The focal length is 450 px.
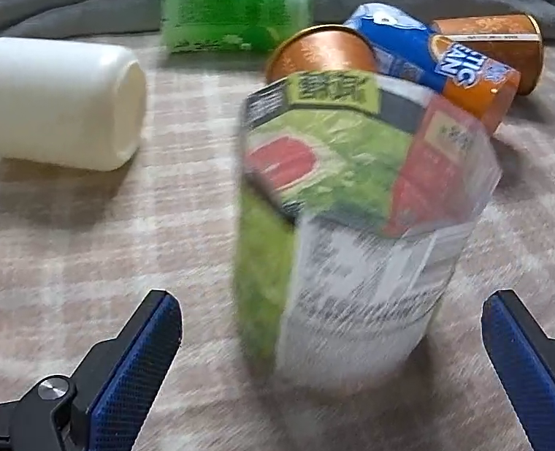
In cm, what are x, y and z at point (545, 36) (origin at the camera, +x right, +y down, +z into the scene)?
(30.4, -21.1, 41.4)

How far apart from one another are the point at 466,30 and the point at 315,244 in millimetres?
269

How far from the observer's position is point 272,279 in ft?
0.425

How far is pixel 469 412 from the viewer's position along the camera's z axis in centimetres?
16.3

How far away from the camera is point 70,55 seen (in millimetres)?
205

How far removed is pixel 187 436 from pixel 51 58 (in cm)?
19.0

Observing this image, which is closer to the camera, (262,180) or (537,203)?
(262,180)

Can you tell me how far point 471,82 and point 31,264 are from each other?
0.854 ft

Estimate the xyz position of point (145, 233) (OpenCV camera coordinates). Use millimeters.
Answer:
(-66, 5, 218)

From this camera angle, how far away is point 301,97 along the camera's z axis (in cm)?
13.3

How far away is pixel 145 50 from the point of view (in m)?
0.338

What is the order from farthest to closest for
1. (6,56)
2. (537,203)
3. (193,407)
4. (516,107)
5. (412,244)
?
(516,107), (537,203), (6,56), (193,407), (412,244)

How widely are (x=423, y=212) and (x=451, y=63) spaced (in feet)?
0.603

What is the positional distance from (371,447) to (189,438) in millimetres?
68

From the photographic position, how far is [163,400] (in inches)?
6.41

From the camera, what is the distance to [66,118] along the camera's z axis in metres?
0.202

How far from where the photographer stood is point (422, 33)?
25.9cm

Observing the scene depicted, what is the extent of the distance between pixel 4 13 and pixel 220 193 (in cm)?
27.7

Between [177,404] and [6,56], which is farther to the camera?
[6,56]

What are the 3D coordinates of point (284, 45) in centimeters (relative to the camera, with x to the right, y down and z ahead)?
(0.2, -10.2, 24.2)

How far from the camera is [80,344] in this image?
0.572 feet

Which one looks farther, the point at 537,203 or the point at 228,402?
the point at 537,203

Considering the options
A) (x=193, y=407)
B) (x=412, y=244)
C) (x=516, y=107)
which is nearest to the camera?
(x=412, y=244)
